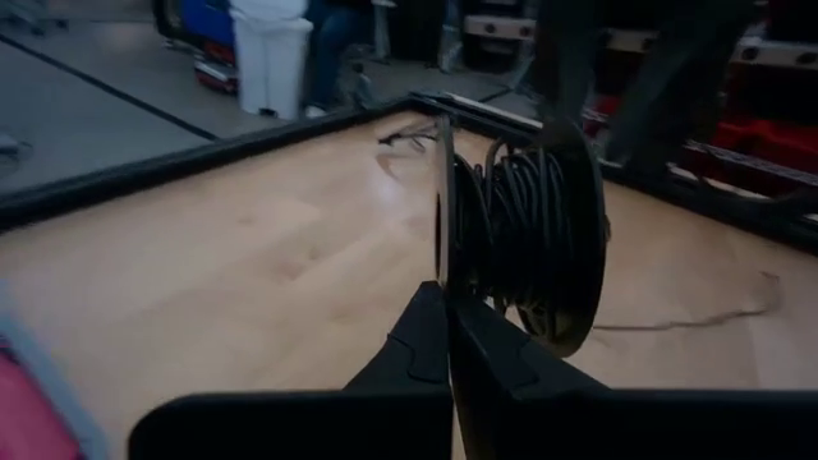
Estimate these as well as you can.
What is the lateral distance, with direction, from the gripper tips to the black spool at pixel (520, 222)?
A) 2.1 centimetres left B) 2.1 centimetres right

B) 2.1 centimetres right

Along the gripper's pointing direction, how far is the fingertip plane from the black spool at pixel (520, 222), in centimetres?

1.5 centimetres

